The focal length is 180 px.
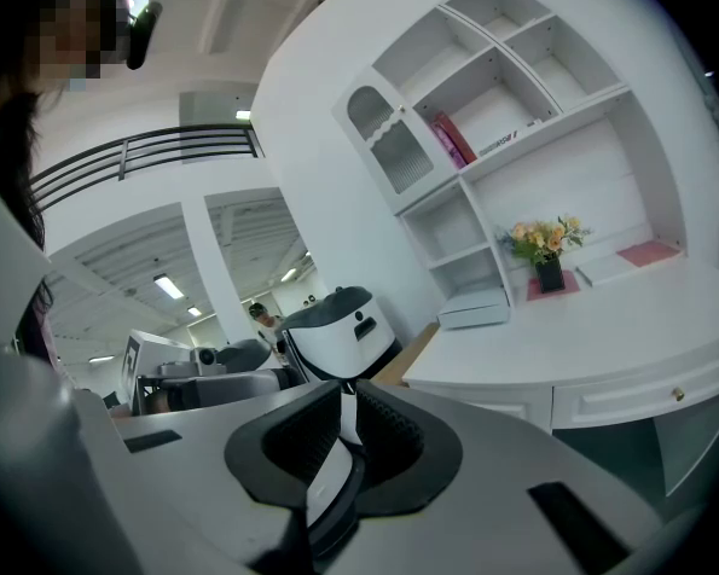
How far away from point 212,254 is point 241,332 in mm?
682

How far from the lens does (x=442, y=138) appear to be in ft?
1.849

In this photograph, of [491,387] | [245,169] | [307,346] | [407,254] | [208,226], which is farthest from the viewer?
[245,169]

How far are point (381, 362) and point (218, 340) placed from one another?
19.553 feet

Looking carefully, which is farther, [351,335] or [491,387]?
[351,335]

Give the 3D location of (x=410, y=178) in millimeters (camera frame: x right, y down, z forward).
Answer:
(198, -424, 638)

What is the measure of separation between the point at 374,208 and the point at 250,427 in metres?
1.195

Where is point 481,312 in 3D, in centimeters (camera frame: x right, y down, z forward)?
(41.8, 8.4, 56.0)

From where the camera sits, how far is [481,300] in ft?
1.987

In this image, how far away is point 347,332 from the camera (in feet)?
2.945

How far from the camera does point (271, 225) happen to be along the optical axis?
2.874m

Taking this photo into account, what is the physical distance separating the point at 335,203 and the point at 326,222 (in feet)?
0.633

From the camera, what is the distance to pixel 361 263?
1.346m

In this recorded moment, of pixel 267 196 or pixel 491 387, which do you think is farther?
pixel 267 196

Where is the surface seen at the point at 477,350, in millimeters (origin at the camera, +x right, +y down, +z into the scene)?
(352, 188, 476)

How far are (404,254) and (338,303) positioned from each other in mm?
486

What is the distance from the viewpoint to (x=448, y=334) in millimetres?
652

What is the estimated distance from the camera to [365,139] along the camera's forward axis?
26.95 inches

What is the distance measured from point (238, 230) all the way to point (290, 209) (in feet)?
4.417

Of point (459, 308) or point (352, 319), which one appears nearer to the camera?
point (459, 308)

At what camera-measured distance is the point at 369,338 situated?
38.25 inches

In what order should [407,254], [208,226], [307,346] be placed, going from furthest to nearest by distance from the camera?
[208,226] → [407,254] → [307,346]

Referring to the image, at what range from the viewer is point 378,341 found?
1.004 meters
